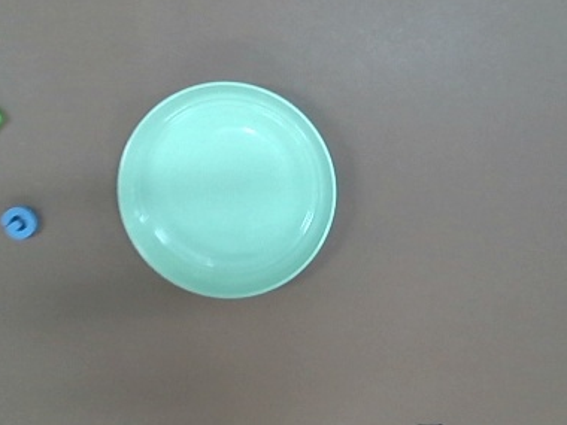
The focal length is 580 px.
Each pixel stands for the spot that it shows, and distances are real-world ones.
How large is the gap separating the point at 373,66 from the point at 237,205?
0.178 meters

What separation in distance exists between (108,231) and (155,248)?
0.176ft

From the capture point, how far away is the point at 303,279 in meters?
0.564

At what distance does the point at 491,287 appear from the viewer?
56.1 cm

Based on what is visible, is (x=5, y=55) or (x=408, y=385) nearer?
(x=5, y=55)

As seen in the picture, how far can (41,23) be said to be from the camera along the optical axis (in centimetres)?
52.5

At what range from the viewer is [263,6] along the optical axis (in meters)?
0.518

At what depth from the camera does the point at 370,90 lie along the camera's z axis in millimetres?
529

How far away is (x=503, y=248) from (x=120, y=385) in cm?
40.8

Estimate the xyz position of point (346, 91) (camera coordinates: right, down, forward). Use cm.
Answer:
(5.8, -11.0, 53.0)

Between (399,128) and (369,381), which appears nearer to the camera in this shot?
(399,128)

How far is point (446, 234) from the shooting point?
552 millimetres

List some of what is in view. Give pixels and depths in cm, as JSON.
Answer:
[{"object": "mint plate", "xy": [227, 190], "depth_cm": 54.7}]

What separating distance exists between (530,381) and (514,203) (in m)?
0.186

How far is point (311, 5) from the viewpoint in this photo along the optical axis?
0.516m

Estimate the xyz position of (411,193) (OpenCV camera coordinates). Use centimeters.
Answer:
(12.0, -1.8, 54.6)

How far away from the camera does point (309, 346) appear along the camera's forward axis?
1.893 ft

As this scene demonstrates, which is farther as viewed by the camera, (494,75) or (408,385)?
(408,385)
